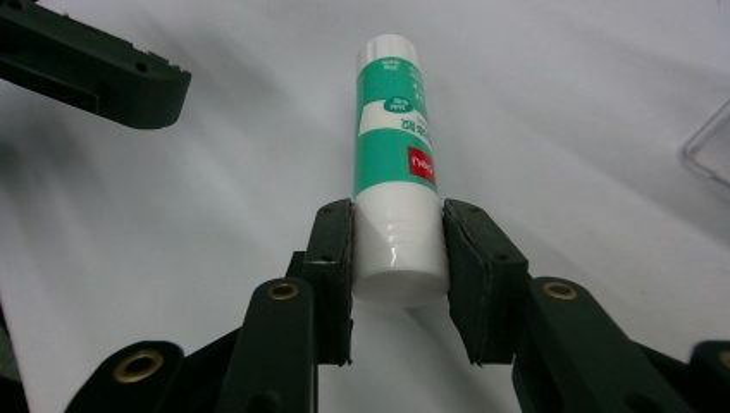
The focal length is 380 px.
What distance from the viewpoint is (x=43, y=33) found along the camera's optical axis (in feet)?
0.299

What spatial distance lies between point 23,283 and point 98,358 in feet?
0.177

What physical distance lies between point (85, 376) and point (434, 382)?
11.8 cm

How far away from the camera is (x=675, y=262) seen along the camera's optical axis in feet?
0.396

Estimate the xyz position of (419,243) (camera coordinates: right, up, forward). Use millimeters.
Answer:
(12, -8, 80)

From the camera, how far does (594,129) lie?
0.495 feet

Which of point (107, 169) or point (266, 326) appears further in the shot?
point (107, 169)

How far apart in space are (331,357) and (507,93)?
0.142 m

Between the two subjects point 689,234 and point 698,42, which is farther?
point 698,42

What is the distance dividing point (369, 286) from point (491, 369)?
0.058 m

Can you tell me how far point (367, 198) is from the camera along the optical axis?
89 mm

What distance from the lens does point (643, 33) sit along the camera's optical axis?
174 mm

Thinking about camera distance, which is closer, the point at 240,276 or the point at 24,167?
the point at 240,276

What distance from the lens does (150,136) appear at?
18.4cm

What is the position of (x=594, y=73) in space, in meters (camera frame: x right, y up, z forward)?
(0.103, 0.060, 0.166)

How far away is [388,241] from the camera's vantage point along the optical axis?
0.263ft

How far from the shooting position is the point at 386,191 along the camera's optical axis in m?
0.088

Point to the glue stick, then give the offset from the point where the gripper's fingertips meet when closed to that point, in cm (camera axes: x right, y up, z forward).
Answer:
[391,129], offset (-0.1, 2.7, -1.1)
